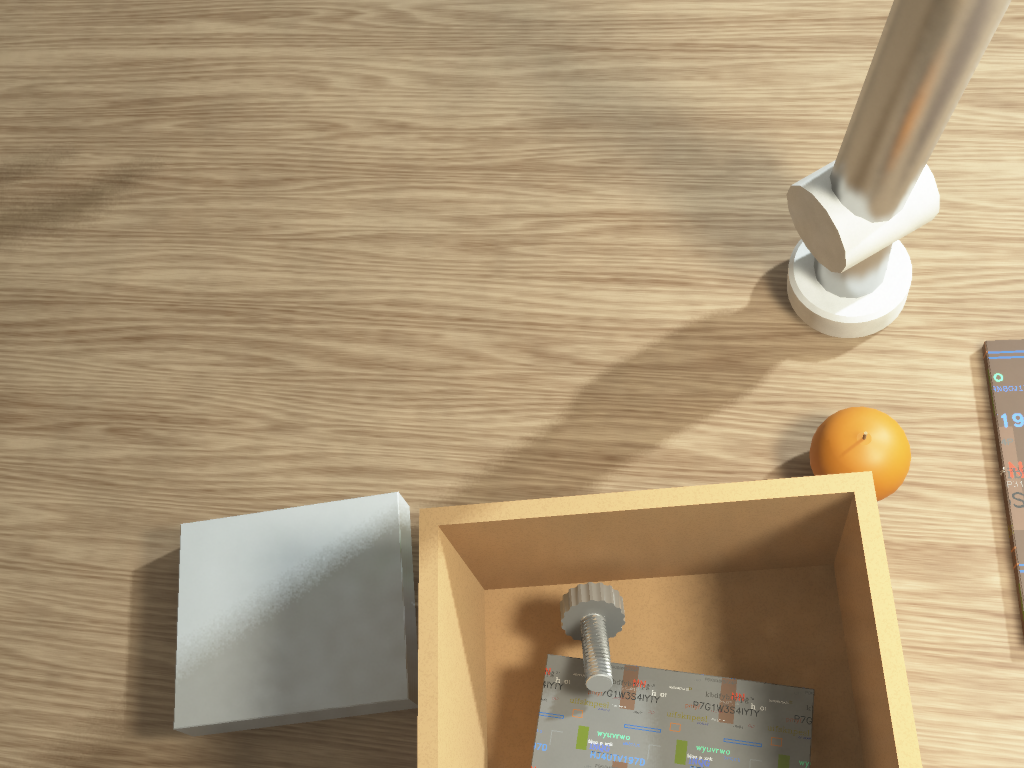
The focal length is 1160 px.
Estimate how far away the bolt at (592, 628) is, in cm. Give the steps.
Real size ≈ 7.9 cm
Edges: (592, 583), (592, 690)
Size in the image = 690 - 583 = 107 px
Distance from the camera = focal length * real size / size in the image = 1160 * 7.9 / 107 = 85.6 cm
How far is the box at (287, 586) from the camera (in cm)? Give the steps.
Real size ≈ 17.0 cm
Edges: (278, 510), (305, 721)
Size in the image = sqrt((305 - 278)^2 + (721 - 510)^2) = 213 px
Distance from the camera = focal length * real size / size in the image = 1160 * 17.0 / 213 = 92.6 cm
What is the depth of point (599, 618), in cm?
85.5
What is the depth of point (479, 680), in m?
0.878
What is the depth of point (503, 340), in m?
1.032
